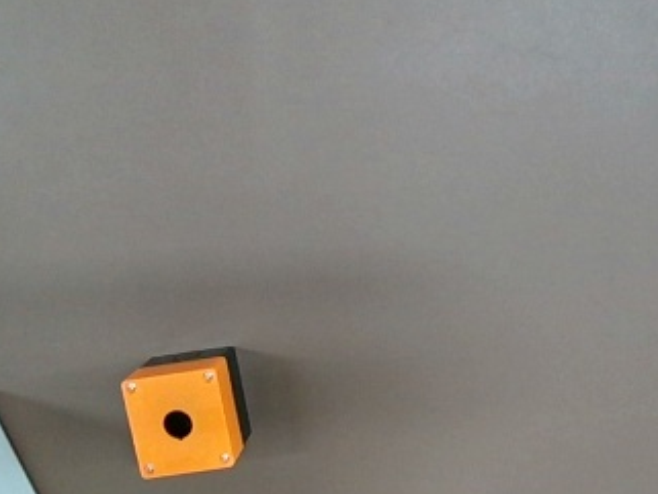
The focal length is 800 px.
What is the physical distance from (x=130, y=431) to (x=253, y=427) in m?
0.10

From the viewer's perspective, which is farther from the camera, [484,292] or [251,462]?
[251,462]

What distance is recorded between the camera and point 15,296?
673mm

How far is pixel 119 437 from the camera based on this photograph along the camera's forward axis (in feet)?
2.23

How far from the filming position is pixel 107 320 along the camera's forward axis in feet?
2.19

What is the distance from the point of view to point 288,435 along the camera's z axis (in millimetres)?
663

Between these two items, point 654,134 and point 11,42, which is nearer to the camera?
point 654,134

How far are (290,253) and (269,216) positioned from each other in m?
0.03

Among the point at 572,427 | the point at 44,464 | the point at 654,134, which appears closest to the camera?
the point at 654,134

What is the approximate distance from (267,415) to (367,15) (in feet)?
1.08

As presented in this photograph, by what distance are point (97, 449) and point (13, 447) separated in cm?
6.9

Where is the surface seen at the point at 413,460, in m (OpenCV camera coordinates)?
(0.070, 0.177, 0.652)

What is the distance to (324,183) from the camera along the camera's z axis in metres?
0.63

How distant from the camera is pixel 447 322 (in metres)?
0.63

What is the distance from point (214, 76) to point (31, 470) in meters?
0.36

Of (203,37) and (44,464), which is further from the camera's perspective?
(44,464)

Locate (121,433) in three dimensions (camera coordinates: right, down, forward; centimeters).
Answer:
(-16.9, 15.5, 67.9)

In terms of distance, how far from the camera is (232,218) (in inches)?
25.22

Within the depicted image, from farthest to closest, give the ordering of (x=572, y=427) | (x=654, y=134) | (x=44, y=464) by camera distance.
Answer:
(x=44, y=464) → (x=572, y=427) → (x=654, y=134)

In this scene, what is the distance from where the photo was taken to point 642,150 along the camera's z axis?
58.9 centimetres

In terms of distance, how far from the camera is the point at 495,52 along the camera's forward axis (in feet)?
1.95

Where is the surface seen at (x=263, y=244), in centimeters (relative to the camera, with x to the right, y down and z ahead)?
(-5.0, -0.1, 64.1)

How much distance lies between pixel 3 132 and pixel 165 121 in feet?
0.42
